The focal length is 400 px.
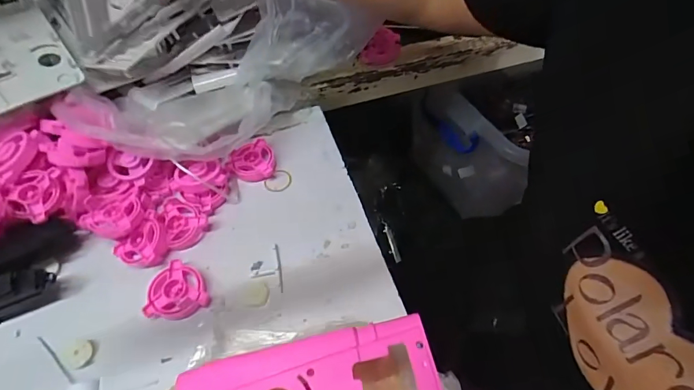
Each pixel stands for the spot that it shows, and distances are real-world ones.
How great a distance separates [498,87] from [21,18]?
0.828 m

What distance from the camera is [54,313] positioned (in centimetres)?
36.8

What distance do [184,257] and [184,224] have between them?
0.110ft

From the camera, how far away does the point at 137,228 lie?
0.390 metres

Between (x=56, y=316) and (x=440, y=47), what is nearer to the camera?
(x=56, y=316)

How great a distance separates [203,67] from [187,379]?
1.173 feet

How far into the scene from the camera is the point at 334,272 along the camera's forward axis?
1.272 feet

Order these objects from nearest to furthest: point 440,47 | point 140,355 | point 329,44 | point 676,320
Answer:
1. point 676,320
2. point 140,355
3. point 329,44
4. point 440,47

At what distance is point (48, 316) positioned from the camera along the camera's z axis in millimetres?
366

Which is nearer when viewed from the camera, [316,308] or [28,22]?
[316,308]

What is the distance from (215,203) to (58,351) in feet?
0.610

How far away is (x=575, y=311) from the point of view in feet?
0.805

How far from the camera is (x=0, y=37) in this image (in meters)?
0.423

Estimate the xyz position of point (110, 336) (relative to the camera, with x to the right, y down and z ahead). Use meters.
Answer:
(-0.213, 0.128, 0.359)

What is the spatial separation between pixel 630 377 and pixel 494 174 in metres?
0.549

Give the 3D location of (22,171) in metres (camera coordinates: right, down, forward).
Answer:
(-0.310, -0.023, 0.382)

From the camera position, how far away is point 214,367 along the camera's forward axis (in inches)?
10.15

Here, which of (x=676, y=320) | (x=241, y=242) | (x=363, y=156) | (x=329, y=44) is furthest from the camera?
(x=363, y=156)

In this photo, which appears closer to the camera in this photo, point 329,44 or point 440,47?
point 329,44

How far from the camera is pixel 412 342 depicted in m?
0.246

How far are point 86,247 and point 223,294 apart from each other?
0.158 meters

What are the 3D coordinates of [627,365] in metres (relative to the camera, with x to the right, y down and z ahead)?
(0.153, 0.093, 0.215)

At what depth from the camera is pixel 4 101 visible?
384mm
